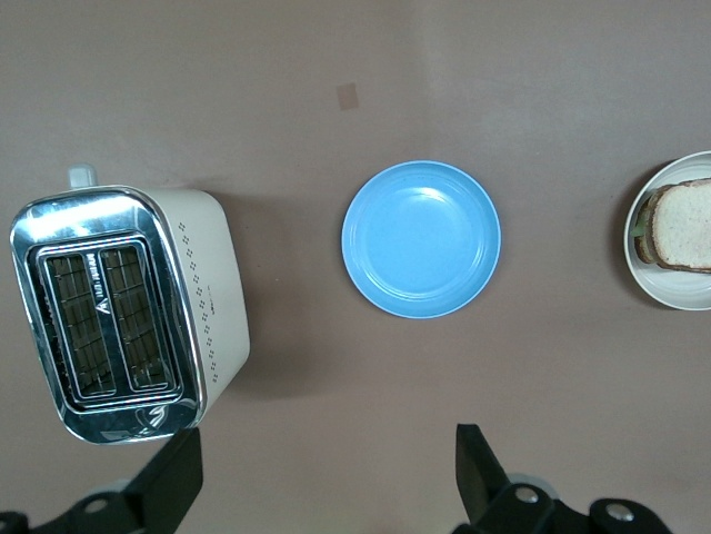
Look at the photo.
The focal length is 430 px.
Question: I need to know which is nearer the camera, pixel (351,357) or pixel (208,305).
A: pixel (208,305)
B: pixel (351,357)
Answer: A: pixel (208,305)

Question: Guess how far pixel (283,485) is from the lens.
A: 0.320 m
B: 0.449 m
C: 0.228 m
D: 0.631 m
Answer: D: 0.631 m

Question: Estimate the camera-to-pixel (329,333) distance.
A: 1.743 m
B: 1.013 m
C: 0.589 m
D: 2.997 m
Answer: C: 0.589 m

